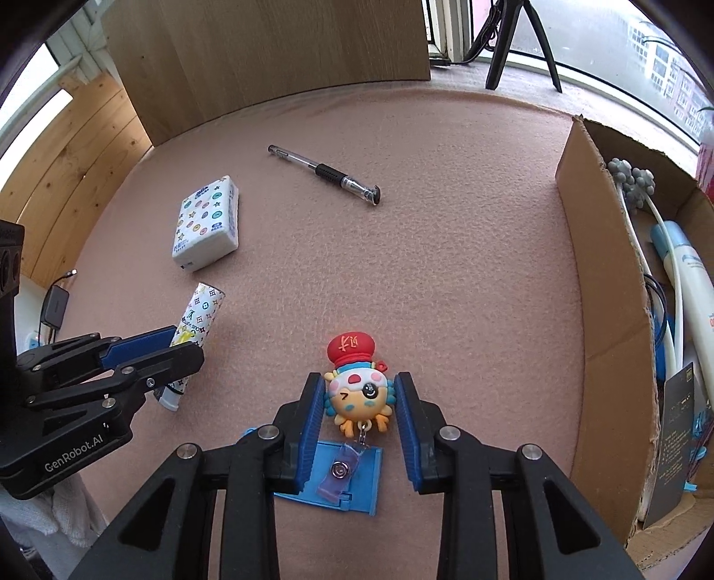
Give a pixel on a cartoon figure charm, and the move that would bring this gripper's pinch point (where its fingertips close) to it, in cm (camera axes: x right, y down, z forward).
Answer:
(358, 393), offset (-0.1, -0.4, -2.5)

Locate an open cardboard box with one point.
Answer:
[598, 286]

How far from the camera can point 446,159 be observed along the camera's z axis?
186mm

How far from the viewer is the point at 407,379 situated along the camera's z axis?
0.11m

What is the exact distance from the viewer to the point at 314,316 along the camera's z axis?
15.7 centimetres

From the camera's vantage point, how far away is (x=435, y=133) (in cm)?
20.2

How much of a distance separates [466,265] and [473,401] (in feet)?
0.25

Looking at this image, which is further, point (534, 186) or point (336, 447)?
point (534, 186)

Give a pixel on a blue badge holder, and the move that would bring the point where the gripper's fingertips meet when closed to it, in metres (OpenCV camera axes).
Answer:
(357, 486), offset (-0.001, 0.051, -0.014)

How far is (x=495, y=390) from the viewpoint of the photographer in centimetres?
12.2

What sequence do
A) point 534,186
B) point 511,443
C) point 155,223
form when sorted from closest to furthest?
point 511,443
point 534,186
point 155,223

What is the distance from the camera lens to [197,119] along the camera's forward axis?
34.0cm

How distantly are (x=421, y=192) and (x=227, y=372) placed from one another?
177 millimetres

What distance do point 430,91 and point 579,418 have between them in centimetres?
32.4

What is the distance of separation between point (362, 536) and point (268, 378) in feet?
0.34

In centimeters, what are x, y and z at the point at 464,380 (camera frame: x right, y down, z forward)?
(5.3, 3.6, 12.8)

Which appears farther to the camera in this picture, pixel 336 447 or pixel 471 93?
pixel 471 93

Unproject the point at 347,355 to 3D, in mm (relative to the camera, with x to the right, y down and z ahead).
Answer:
(-5, 20, 119)

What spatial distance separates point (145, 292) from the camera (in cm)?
20.4

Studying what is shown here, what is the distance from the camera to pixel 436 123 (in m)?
0.21
